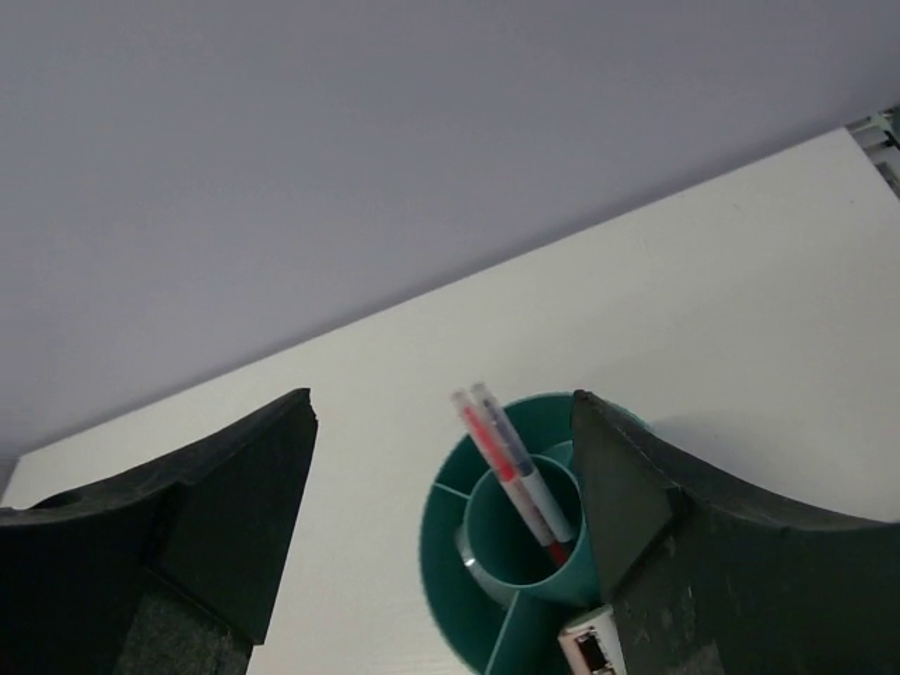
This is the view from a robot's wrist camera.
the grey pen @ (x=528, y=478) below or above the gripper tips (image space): Below
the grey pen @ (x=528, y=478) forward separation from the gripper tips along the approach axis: 3.7 cm
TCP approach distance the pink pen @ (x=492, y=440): 4.9 cm
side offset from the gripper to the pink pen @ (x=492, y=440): Right by 2.0 cm
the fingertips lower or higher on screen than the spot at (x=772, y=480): Higher
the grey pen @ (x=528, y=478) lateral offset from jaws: Right by 3.7 cm
